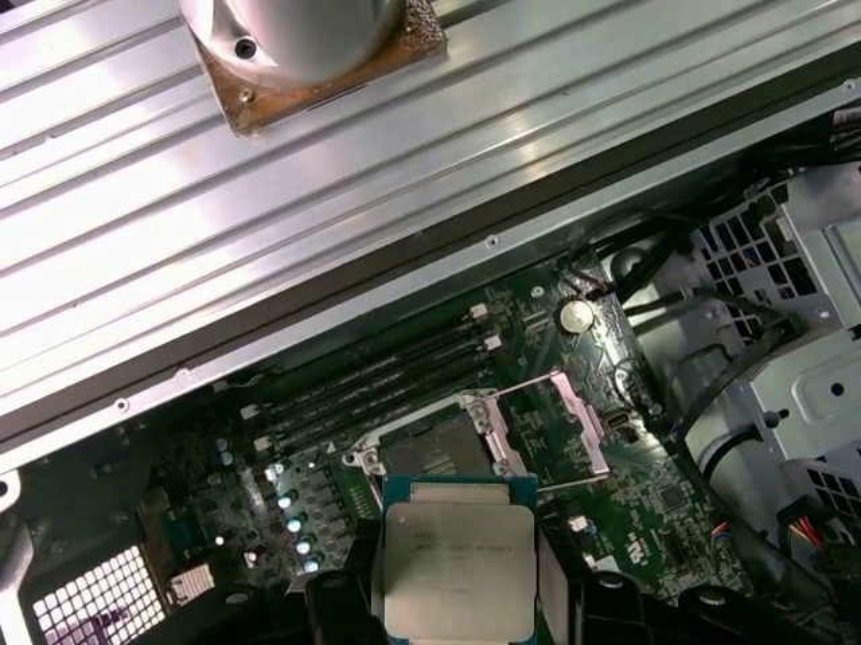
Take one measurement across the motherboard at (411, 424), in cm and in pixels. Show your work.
True size ~ 29.1 cm
Opposite edges: (141, 420), (658, 428)
Apparent size = sqrt((658 - 141)**2 + (428 - 420)**2) = 517 px
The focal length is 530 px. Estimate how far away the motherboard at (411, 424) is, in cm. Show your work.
Depth = focal length * true size / apparent size = 530 * 29.1 / 517 = 29.8 cm
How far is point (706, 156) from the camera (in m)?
0.183
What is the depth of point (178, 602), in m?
0.288
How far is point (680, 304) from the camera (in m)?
0.343
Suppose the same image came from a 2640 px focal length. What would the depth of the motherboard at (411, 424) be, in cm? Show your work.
Depth = focal length * true size / apparent size = 2640 * 29.1 / 517 = 148.6 cm
